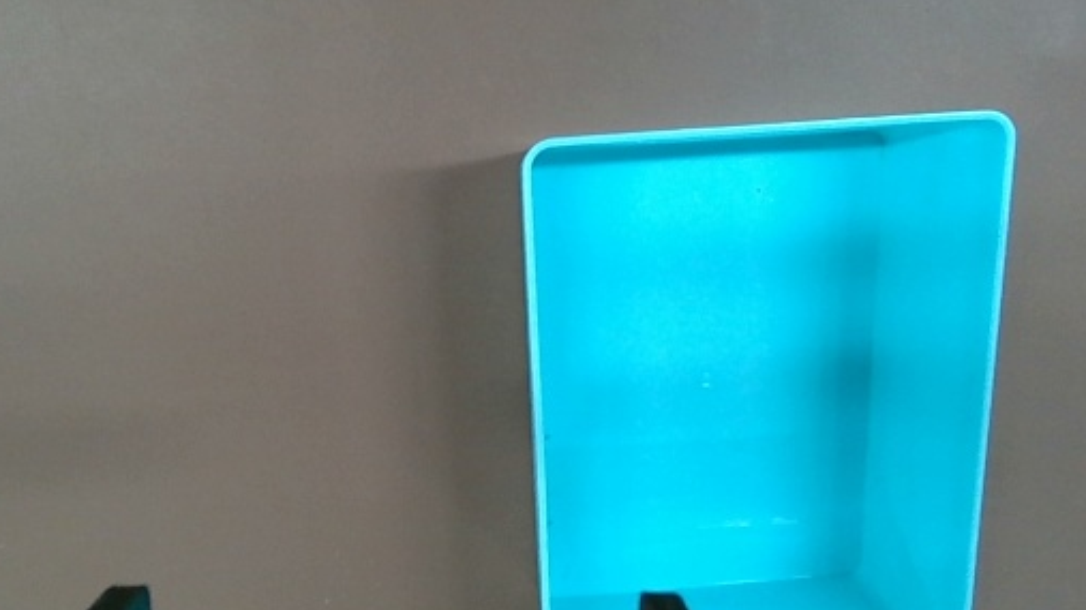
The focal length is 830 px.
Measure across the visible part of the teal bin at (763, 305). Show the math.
Real size ≈ 25.4 cm
Edges: (533, 424), (989, 403)
Apparent size = √((989 - 533)² + (424 - 403)²) = 456 px
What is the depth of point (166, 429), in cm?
52.1
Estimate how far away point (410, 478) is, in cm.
53.3
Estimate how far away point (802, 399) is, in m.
0.532
